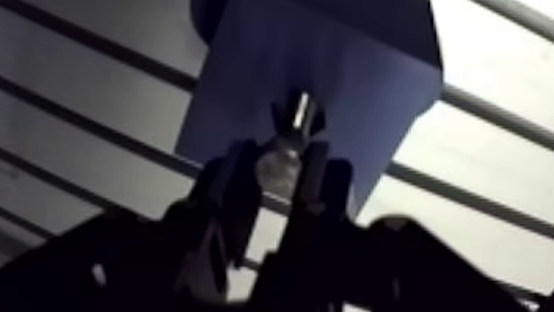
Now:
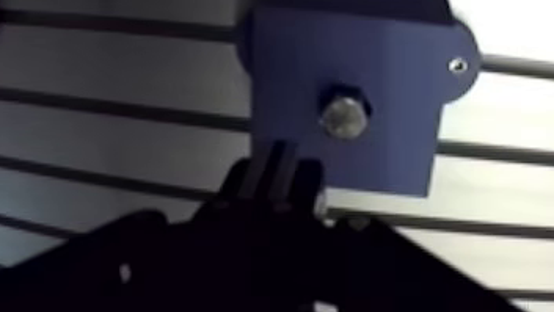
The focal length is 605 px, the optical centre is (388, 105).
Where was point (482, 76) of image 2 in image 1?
[437, 105]
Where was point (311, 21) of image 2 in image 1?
[289, 11]
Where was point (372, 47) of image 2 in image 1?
[345, 60]
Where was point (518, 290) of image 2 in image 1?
hidden
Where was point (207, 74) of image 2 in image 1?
[148, 11]
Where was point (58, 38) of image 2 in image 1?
out of view
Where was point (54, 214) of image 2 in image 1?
out of view
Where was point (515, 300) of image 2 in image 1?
out of view
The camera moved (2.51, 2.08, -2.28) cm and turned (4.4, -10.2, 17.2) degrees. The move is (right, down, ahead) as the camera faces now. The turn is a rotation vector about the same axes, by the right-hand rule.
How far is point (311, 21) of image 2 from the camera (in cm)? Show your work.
In image 1: (289, 11)
Lens distortion: small
Without the rotation = (289, 11) rotated by (-4.4, 10.2, -17.2) degrees = (380, 75)
Disparity in x = 380 - 311 = 69 px
Pixels from centre = 380 - 388 = -8 px
Depth = (focal length * move right - pixels from centre * move ahead) / disparity = (605 * 2.51 - (-8) * (-2.28)) / 69 = (1518.55 - 18.24) / 69 = 1500.31 / 69 = 21.7 cm
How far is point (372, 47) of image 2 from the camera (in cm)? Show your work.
In image 1: (345, 60)
Lens distortion: small
Without the rotation = (345, 60) rotated by (-4.4, 10.2, -17.2) degrees = (447, 105)
Disparity in x = 447 - 372 = 75 px
Pixels from centre = 447 - 388 = 59 px
Depth = (focal length * move right - pixels from centre * move ahead) / disparity = (605 * 2.51 - 59 * (-2.28)) / 75 = (1518.55 - (-134.52)) / 75 = 1653.07 / 75 = 22.0 cm
